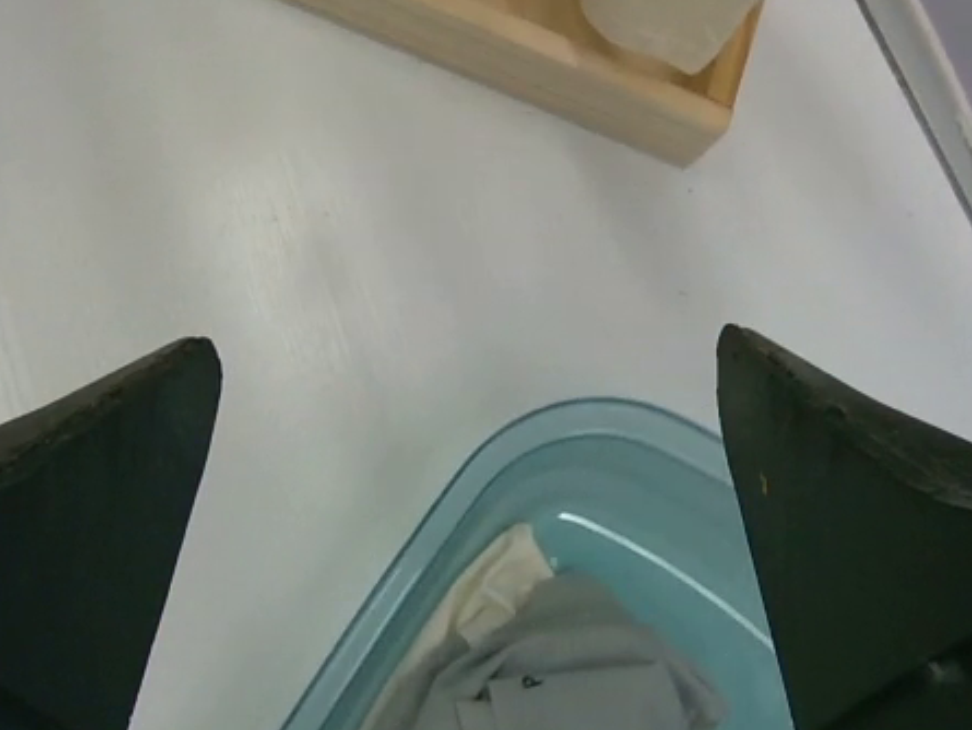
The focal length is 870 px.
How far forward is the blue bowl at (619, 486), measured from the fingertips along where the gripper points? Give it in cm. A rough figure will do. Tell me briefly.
Something like 8 cm.
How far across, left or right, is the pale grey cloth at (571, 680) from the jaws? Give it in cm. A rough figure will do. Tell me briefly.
Approximately 4 cm right.
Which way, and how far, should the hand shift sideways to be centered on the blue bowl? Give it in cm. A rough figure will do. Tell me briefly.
Just about 6 cm right.
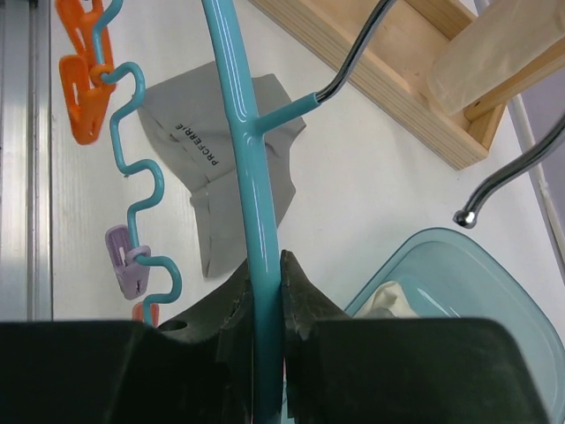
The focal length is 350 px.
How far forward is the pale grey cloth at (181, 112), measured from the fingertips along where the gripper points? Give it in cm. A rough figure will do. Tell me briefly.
Something like 27 cm.
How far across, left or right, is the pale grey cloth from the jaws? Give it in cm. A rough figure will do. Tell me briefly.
Approximately 11 cm left.
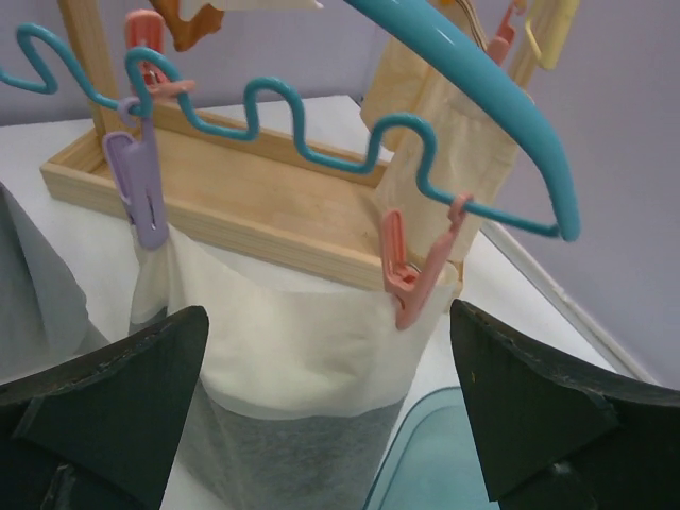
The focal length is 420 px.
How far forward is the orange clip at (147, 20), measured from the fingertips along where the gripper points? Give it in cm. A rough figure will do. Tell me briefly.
Something like 10 cm.
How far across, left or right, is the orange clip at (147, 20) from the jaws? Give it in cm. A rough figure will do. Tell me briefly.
Approximately 7 cm left.
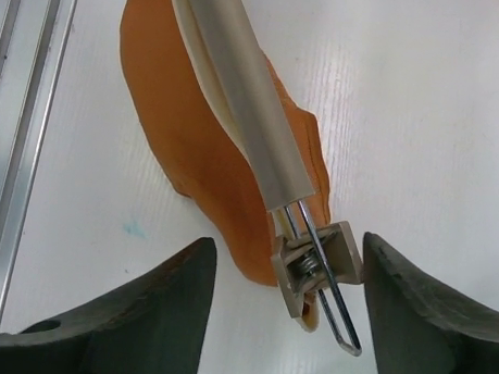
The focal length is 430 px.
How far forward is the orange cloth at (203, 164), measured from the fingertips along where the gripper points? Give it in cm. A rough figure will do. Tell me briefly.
Something like 12 cm.
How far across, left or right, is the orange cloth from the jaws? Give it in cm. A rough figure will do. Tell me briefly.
Approximately 6 cm left.
